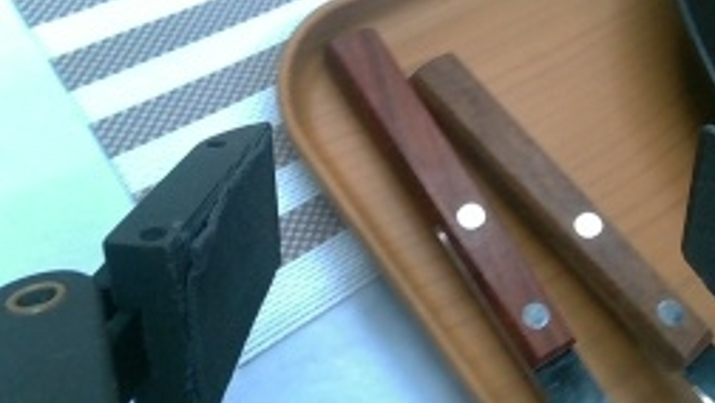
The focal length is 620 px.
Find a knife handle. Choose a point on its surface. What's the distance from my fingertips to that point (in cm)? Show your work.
Where the fingertips would meet: pixel (474, 167), depth ≈ 11.2 cm
Knife handle: pixel (373, 78), depth ≈ 16.2 cm
Forward = object depth − fingertip depth = 16.2 − 11.2 = 5.0 cm
Right of the fingertips ≈ -2.2 cm
Down from the fingertips ≈ -2.3 cm
Straight-line distance = √(forward² + right² + down²) = √(5.0² + (-2.2)² + (-2.3)²) = 5.9 cm
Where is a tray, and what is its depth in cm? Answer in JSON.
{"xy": [546, 4], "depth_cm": 20.2}
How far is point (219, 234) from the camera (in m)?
0.076
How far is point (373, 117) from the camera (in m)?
0.160
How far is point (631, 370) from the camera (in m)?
0.151
